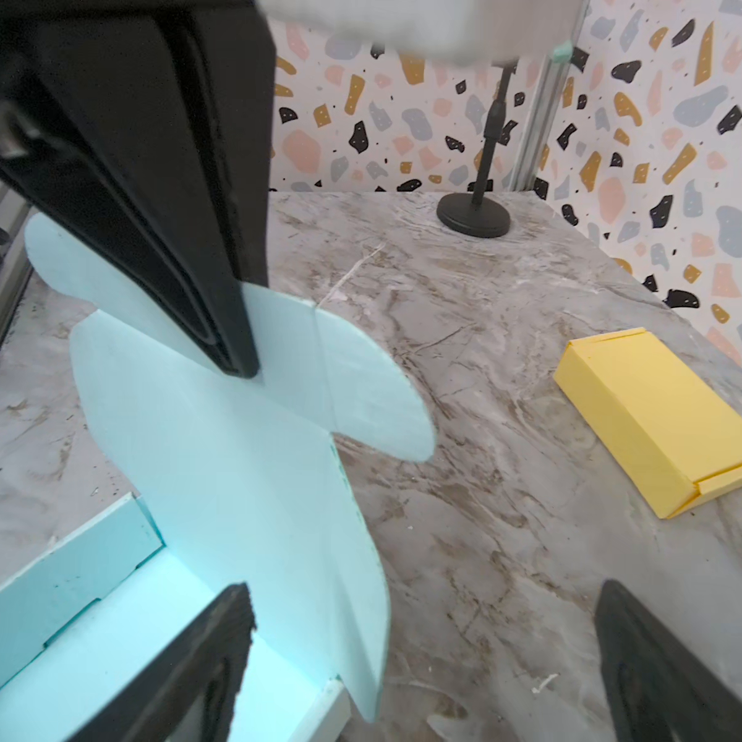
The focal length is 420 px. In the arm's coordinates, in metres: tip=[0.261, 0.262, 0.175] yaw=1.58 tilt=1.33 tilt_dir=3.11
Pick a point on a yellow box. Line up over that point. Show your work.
Yellow box: pixel (683, 444)
Going straight down, the gripper lands at: (389, 676)
Error right in the image ≈ 0.224 m
Error up in the image ≈ 0.165 m
Image right, in the arm's axes = (cos(yaw), sin(yaw)) = (cos(1.58), sin(1.58)) = (-0.009, 1.000)
Image up, in the arm's axes = (-sin(yaw), cos(yaw)) = (-1.000, -0.009)
Move = error right × image right + error up × image up = 0.224 × (-0.009, 1.000) + 0.165 × (-1.000, -0.009) = (-0.167, 0.223) m
New position = tip + move = (0.261, 0.262) + (-0.167, 0.223) = (0.094, 0.485) m
Distance to move = √((-0.167)² + 0.223²) = 0.279 m
Lined up before moving (within 0.02 m)? 0.279 ≥ 0.02, so no
